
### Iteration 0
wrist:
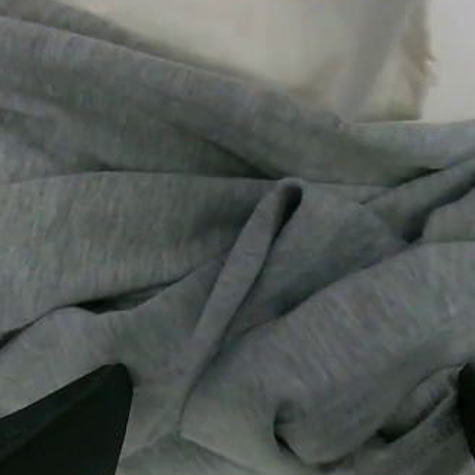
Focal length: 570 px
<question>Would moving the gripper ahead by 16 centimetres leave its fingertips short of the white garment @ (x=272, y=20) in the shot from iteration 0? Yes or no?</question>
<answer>no</answer>

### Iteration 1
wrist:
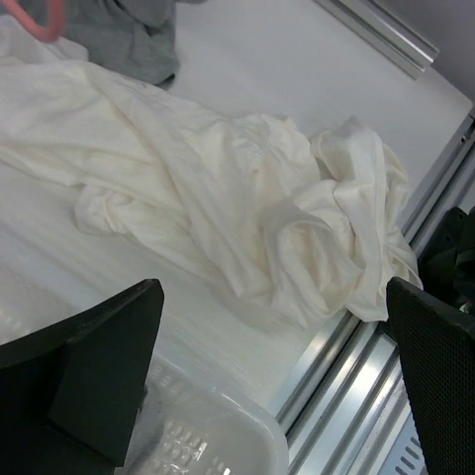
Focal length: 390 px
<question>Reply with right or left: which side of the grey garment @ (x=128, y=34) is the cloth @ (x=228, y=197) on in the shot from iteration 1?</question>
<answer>right</answer>
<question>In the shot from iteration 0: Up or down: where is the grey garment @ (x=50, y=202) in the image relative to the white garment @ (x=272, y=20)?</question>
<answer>down</answer>
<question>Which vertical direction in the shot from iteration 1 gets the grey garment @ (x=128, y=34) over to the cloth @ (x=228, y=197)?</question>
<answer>down</answer>
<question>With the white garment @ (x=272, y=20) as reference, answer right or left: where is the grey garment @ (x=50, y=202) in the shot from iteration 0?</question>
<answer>left</answer>
